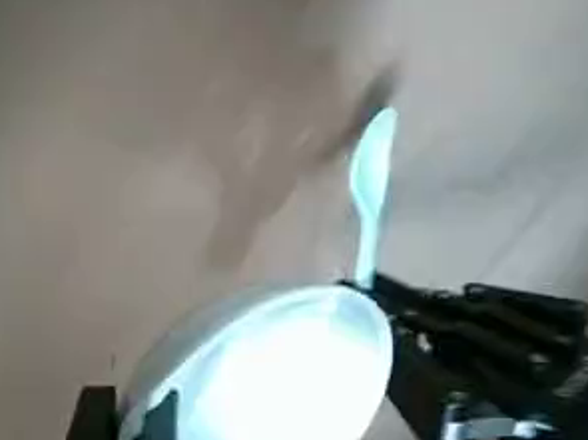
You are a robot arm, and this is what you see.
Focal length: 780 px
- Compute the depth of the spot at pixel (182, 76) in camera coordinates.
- 339 mm
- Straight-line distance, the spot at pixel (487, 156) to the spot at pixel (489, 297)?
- 141 mm
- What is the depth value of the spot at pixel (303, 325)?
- 151 mm
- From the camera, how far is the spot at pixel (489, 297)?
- 348 mm
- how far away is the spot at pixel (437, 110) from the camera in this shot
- 424 mm
